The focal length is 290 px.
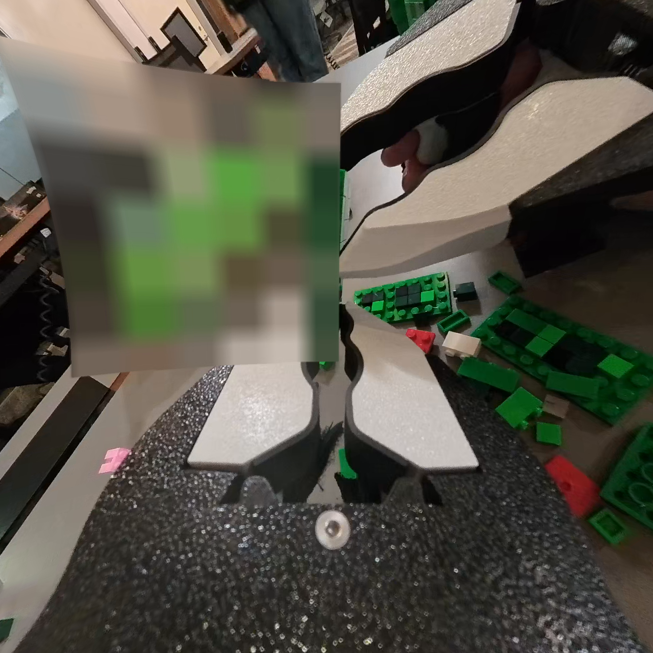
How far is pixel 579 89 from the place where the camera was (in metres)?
0.077

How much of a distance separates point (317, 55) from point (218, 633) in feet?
8.490

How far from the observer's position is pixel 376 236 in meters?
0.092

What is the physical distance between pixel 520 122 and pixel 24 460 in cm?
50.7

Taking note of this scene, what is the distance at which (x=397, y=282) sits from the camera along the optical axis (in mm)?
199

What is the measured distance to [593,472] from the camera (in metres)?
0.107

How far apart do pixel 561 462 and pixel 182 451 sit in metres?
0.131

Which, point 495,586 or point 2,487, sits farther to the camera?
point 2,487

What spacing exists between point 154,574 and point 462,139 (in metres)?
0.161

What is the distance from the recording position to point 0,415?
2545mm

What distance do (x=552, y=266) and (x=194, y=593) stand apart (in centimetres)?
19.0

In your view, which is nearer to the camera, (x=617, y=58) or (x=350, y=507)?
(x=350, y=507)

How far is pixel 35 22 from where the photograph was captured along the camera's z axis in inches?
102.77

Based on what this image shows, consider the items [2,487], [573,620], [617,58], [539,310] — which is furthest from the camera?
[2,487]

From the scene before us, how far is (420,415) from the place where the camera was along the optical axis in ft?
0.244

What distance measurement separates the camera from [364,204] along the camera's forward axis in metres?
0.275

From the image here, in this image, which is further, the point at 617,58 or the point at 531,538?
the point at 617,58

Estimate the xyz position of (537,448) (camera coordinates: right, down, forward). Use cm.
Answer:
(8.6, 5.0, 11.8)

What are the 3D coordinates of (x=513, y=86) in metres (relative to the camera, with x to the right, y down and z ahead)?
(0.071, -0.092, 0.111)

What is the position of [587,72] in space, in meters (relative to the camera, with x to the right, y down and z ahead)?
(0.083, -0.081, 0.092)

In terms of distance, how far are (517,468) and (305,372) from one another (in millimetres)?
57

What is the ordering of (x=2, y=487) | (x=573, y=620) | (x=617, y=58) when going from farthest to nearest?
(x=2, y=487) > (x=617, y=58) > (x=573, y=620)

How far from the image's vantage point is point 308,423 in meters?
0.072
